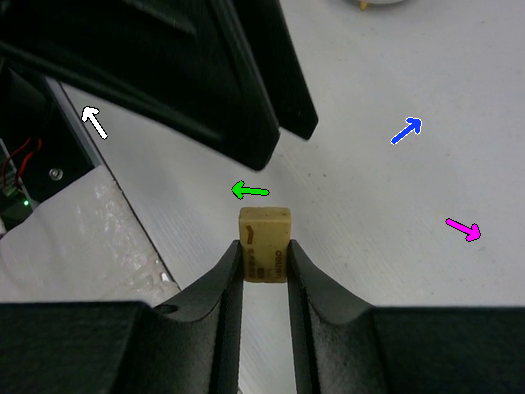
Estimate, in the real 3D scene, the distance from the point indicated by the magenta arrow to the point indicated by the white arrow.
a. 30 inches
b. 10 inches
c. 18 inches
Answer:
c.
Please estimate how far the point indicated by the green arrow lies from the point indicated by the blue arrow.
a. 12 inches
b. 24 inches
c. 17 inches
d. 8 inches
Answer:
d.
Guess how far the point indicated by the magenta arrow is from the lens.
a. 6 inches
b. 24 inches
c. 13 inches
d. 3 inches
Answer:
c.
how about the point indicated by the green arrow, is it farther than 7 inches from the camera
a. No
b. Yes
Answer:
b.
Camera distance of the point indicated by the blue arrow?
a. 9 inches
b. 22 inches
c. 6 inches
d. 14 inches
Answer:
d.
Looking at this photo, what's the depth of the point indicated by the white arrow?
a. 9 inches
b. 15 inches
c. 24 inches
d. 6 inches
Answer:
b.
